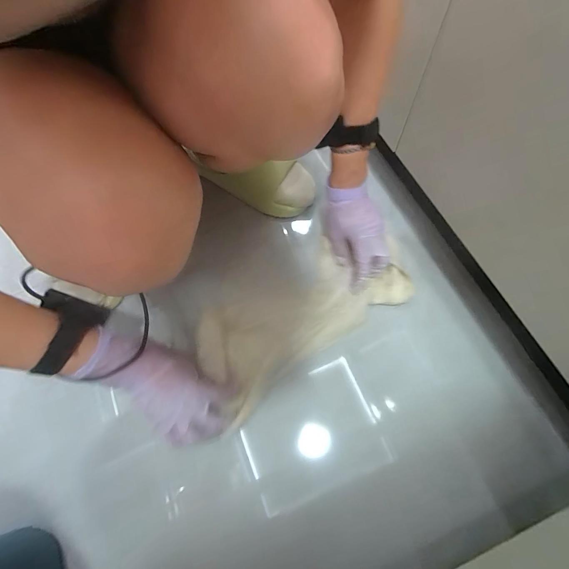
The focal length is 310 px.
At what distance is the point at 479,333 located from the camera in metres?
0.456

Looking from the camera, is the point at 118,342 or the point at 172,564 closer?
the point at 118,342

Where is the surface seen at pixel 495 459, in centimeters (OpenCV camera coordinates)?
(26.3, 21.9, 38.7)

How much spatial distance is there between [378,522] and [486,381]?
0.777 feet

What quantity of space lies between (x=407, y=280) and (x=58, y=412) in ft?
1.787

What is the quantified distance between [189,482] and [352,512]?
226 millimetres

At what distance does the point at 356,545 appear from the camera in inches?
15.76

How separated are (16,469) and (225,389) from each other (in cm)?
30.1

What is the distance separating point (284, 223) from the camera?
53.8cm

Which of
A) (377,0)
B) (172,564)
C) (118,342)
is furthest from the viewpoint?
(172,564)

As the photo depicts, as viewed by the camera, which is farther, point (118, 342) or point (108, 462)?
point (108, 462)

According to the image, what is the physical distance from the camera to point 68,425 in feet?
1.424

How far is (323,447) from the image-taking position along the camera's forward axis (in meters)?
0.463

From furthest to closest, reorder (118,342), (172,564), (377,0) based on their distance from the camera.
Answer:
(172,564) > (118,342) > (377,0)

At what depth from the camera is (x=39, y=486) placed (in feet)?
1.325

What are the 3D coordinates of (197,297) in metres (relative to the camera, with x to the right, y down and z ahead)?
(-0.140, 0.021, 0.498)

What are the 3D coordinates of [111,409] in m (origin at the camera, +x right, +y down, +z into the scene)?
(-0.249, 0.179, 0.445)

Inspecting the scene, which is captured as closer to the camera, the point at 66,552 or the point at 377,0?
the point at 377,0

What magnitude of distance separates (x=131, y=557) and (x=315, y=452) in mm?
260

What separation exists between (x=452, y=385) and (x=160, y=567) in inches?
17.41

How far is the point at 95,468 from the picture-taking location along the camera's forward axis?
1.362ft

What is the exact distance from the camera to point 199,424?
14.70 inches

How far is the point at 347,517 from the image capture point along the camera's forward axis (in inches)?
16.48
